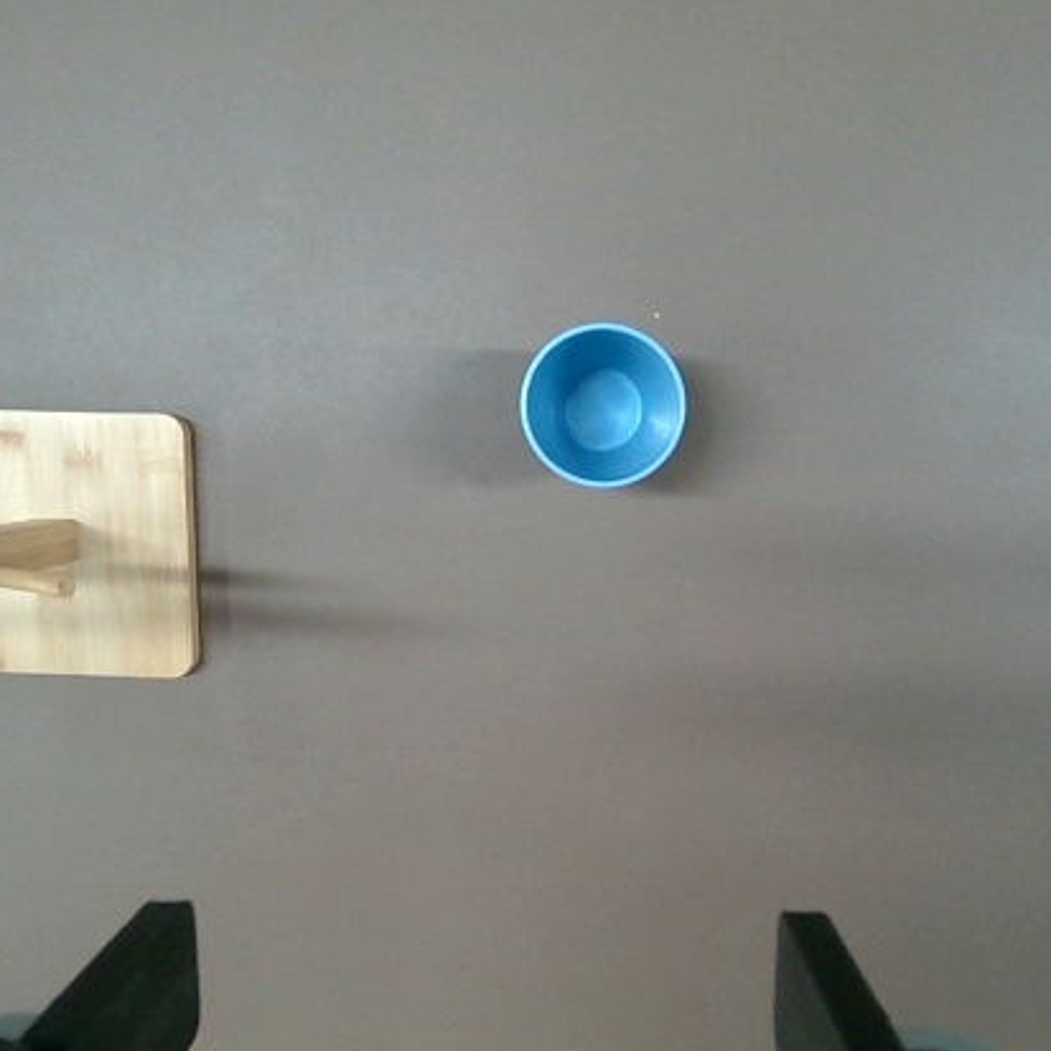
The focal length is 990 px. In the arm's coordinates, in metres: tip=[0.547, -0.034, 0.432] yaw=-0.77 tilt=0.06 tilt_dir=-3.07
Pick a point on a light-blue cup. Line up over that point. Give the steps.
Light-blue cup: pixel (601, 398)
Going straight down, the gripper lands at: (561, 602)
Gap right in the picture ≈ 0.025 m
Gap up in the picture ≈ 0.121 m
Picture right, in the arm's axes = (cos(yaw), sin(yaw)) = (cos(-0.77), sin(-0.77)) = (0.718, -0.696)
Picture up, in the arm's axes = (-sin(yaw), cos(yaw)) = (0.696, 0.718)
Move = gap right × picture right + gap up × picture up = 0.025 × (0.718, -0.696) + 0.121 × (0.696, 0.718) = (0.102, 0.069) m
Target = tip + move = (0.547, -0.034) + (0.102, 0.069) = (0.649, 0.035) m
Length of the move = √(0.102² + 0.069²) = 0.123 m
Lined up to begin with (within 0.02 m)? 0.123 ≥ 0.02, so no
